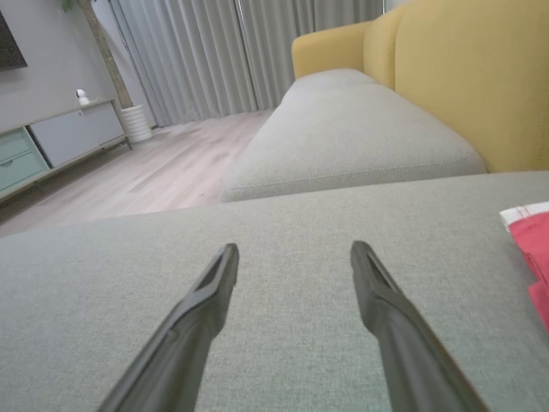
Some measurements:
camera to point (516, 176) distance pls I'd estimate 13.9 inches.
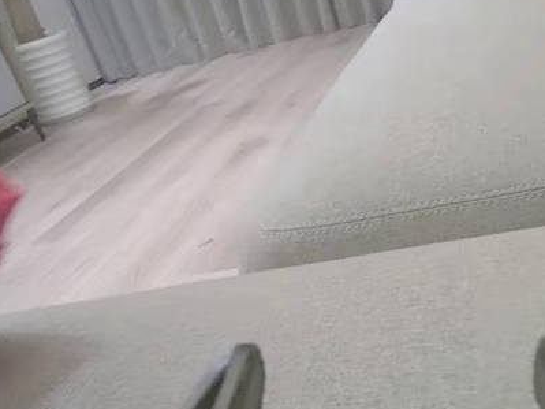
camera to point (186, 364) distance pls I'd estimate 12.0 inches.
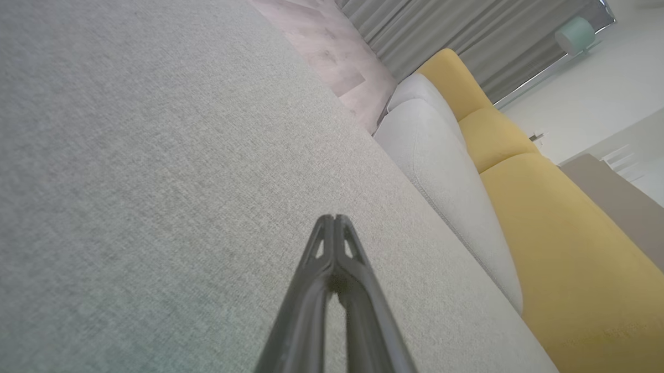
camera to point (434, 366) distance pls I'd estimate 8.0 inches.
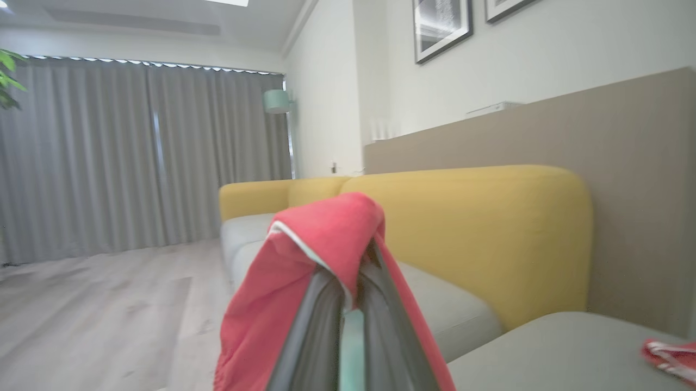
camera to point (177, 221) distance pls I'd estimate 122.0 inches.
